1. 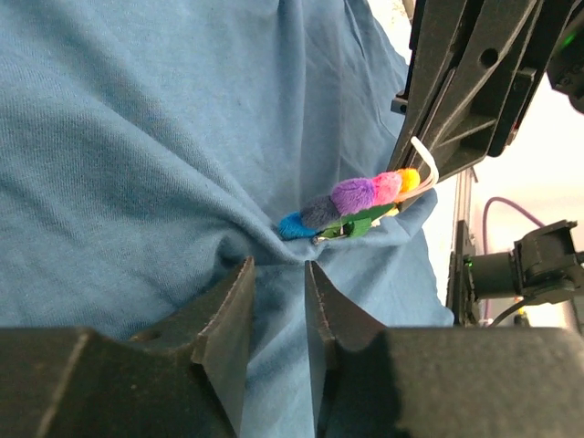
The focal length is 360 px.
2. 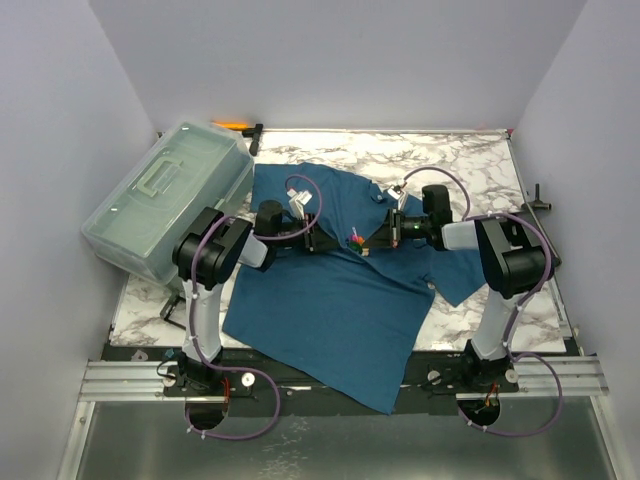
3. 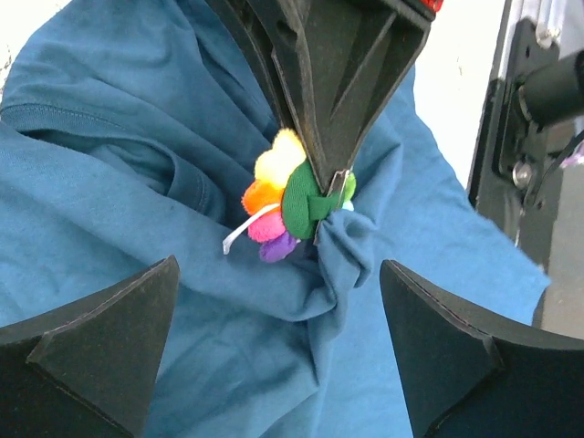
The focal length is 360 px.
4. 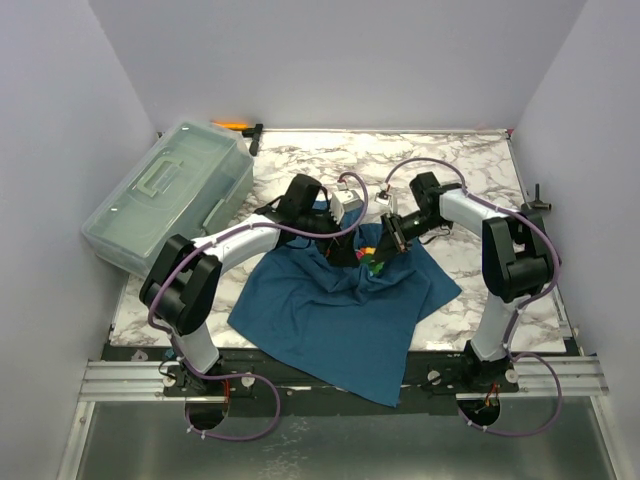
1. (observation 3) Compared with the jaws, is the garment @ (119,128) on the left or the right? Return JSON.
{"estimate": "left"}
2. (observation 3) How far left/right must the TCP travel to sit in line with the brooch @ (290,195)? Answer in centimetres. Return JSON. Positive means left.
{"left_cm": -0.5}
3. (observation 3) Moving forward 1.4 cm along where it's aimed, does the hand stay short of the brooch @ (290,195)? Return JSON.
{"estimate": true}
